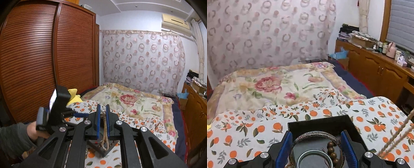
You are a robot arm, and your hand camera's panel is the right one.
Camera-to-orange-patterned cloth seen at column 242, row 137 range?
The camera sees the orange-patterned cloth seen at column 242, row 137 at a depth of 219 millimeters.
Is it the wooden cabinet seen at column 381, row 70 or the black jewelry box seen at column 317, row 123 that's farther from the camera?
As for the wooden cabinet seen at column 381, row 70 and the black jewelry box seen at column 317, row 123, the farther away is the wooden cabinet.
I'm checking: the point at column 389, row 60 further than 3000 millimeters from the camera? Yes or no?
no
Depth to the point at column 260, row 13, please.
From the viewpoint of this photo, the point at column 260, row 13 is 1457 millimeters away.
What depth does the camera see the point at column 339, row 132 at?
The range from the camera to the point at column 339, row 132 is 239 millimeters.
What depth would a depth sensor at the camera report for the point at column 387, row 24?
The point at column 387, row 24 lies at roughly 1446 millimeters from the camera.
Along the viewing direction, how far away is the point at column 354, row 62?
In camera coordinates, the point at column 354, row 62 has a depth of 1781 millimeters.
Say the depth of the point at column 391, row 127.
Looking through the camera, the point at column 391, row 127 is about 266 millimeters away.
